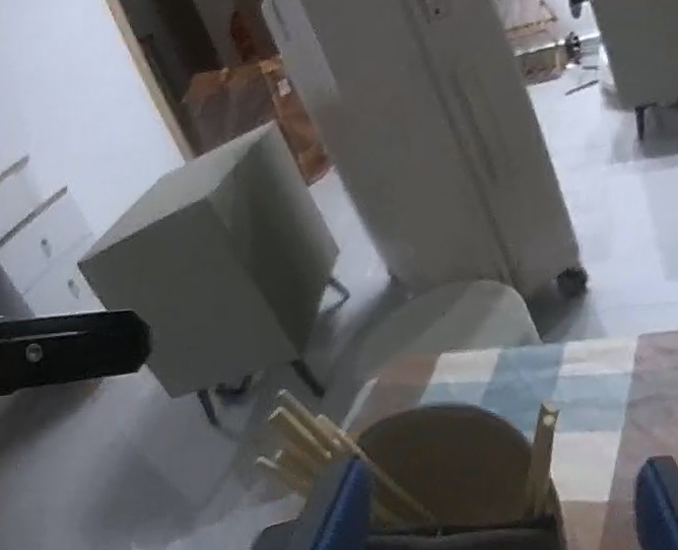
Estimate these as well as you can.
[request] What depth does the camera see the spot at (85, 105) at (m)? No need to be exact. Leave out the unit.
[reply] 2.4
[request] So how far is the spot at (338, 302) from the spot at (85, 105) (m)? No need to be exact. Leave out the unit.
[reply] 1.5
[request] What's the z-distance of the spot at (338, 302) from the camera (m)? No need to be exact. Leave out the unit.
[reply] 1.6
